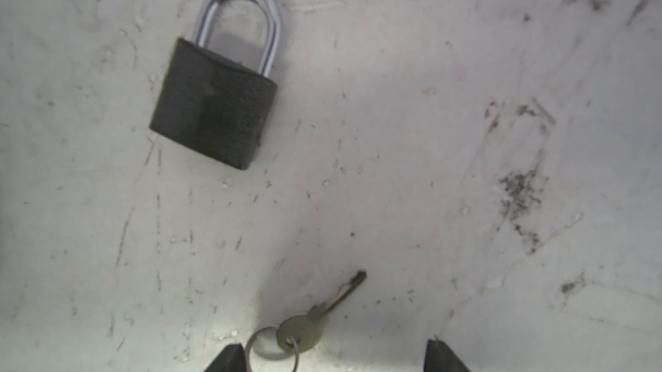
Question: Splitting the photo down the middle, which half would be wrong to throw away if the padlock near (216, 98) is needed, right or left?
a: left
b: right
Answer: a

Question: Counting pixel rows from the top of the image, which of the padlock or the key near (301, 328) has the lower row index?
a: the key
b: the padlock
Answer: b

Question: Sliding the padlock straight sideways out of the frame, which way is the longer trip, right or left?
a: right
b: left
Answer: a

